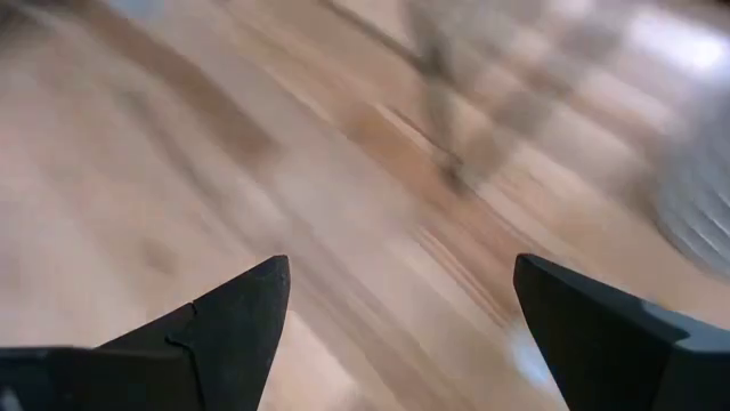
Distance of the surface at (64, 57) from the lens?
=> approx. 45.0 cm
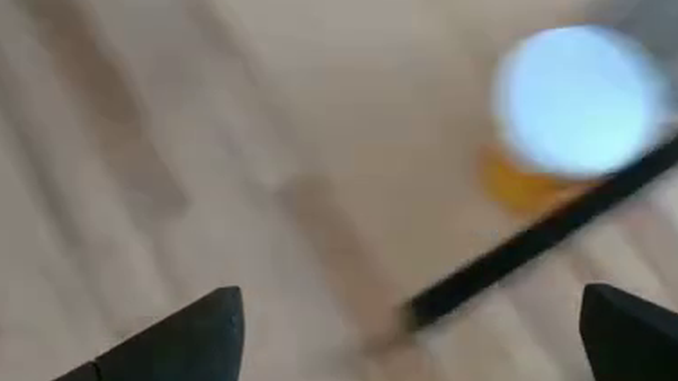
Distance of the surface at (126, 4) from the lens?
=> approx. 41.4 cm
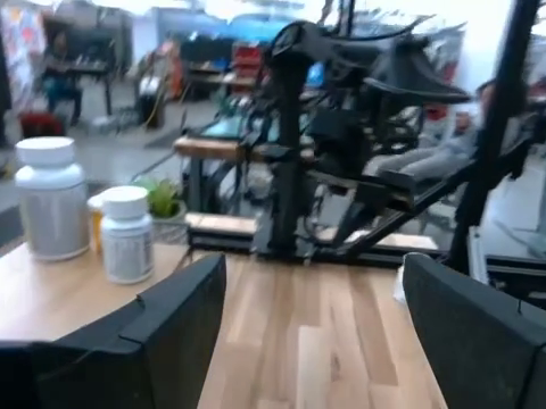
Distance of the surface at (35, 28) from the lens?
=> approx. 481.3 cm
